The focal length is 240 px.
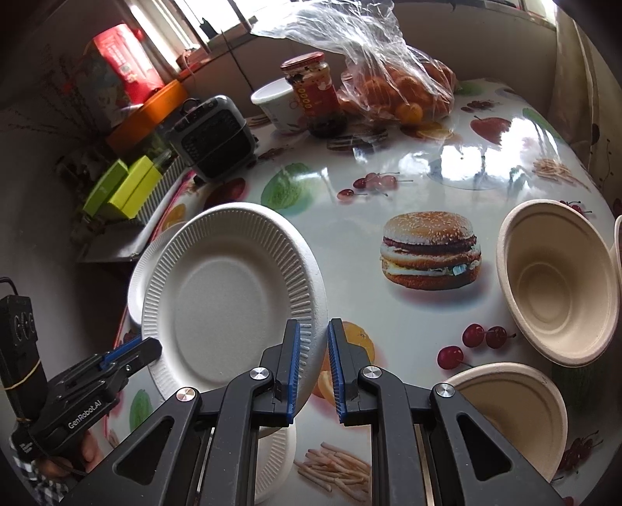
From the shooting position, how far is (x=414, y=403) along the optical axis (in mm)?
67

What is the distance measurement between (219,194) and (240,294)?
0.261 meters

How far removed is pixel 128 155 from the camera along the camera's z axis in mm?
517

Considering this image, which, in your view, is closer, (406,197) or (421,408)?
(421,408)

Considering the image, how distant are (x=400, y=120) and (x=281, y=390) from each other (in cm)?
35.0

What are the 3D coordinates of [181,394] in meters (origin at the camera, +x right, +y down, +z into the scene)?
(-0.045, 0.045, 0.065)

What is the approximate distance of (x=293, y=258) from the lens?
0.473ft

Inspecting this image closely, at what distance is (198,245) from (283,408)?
6.29 inches

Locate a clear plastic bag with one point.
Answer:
(389, 58)

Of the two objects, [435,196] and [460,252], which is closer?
[460,252]

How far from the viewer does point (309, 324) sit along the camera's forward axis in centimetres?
12.8

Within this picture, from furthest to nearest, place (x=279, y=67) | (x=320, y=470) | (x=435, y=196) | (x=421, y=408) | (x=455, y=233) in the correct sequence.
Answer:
1. (x=279, y=67)
2. (x=435, y=196)
3. (x=455, y=233)
4. (x=320, y=470)
5. (x=421, y=408)

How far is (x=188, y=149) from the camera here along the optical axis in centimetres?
30.8

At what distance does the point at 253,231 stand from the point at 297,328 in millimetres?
81

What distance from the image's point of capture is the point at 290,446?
5.56 inches

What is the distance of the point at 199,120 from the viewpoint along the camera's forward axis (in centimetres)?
28.2

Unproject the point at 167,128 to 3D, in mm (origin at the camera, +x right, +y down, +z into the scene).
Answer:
(-397, -379, 499)

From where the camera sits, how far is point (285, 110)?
338 millimetres
